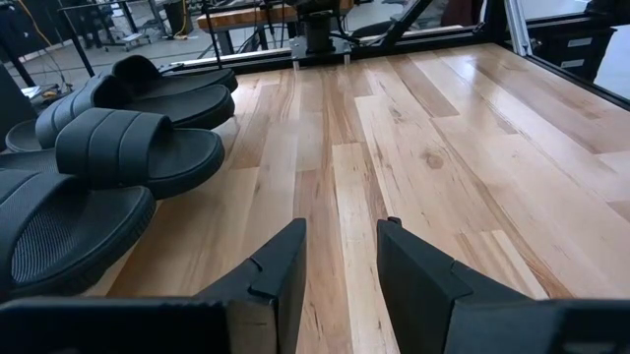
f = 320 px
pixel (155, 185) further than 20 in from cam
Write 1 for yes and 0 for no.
0
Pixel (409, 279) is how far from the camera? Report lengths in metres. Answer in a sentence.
In camera coordinates, pixel (409, 279) has a depth of 0.076 m.
